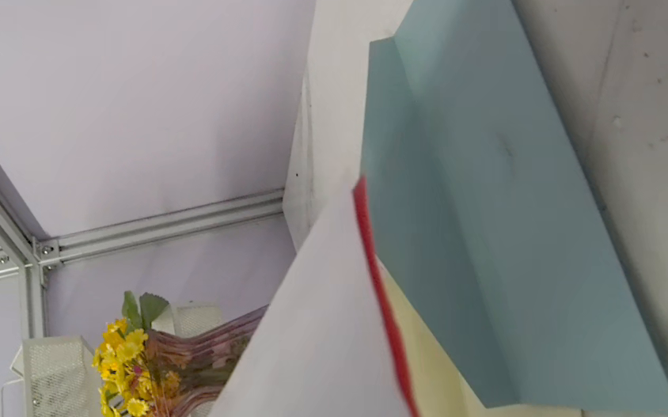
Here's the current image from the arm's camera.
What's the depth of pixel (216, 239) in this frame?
32.1in or so.
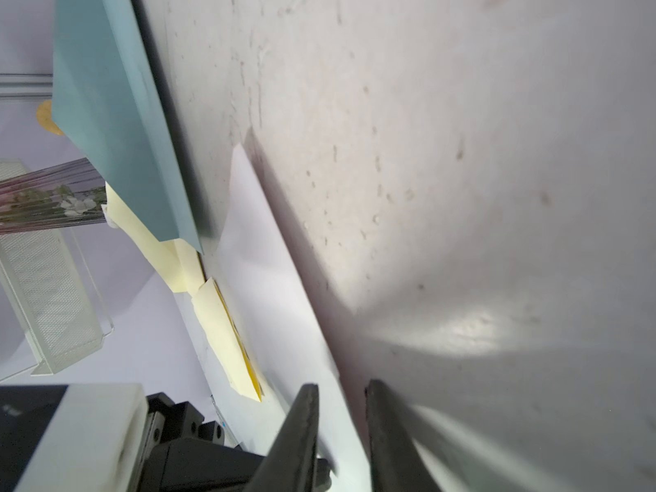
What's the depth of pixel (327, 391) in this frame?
4.9in or so.
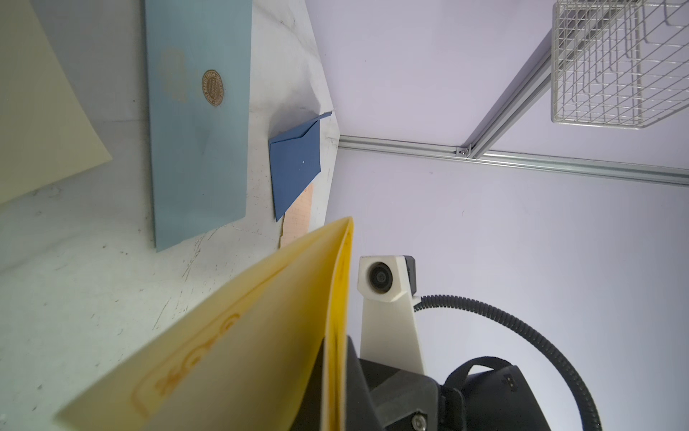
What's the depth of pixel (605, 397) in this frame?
22.5in or so.
